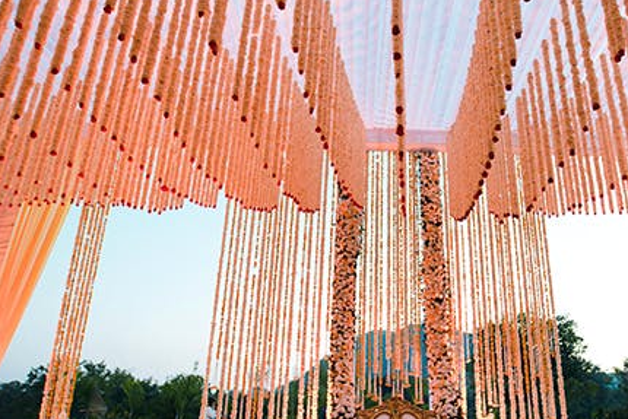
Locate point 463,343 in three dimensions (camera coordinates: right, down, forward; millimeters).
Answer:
(1973, 1769, 6639)

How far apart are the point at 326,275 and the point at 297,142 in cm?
312

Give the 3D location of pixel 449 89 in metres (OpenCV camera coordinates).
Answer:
(1.52, -1.33, 5.80)

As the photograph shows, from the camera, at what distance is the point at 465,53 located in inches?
199

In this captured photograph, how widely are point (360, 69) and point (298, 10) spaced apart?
302 cm

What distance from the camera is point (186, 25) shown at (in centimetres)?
246

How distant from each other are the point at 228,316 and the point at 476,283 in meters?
3.17

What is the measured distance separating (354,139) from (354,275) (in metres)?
2.19

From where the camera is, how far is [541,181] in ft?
11.3

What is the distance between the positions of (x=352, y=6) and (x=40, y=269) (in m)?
4.75

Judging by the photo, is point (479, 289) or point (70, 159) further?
point (479, 289)

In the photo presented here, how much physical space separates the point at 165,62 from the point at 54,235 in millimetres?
5144

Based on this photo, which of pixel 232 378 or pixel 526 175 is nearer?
pixel 526 175

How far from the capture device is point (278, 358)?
253 inches

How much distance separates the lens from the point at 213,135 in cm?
322

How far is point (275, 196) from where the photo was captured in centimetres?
481

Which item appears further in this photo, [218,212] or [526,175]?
[218,212]

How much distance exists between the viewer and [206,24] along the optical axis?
2.94 m

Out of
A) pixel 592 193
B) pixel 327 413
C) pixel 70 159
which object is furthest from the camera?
pixel 327 413

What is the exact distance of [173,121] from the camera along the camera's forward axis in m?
3.16

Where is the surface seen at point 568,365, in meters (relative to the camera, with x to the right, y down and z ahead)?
(13.15, 8.07, 25.21)

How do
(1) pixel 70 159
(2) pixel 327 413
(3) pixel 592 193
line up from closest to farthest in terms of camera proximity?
(1) pixel 70 159, (3) pixel 592 193, (2) pixel 327 413

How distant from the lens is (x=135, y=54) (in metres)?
2.21
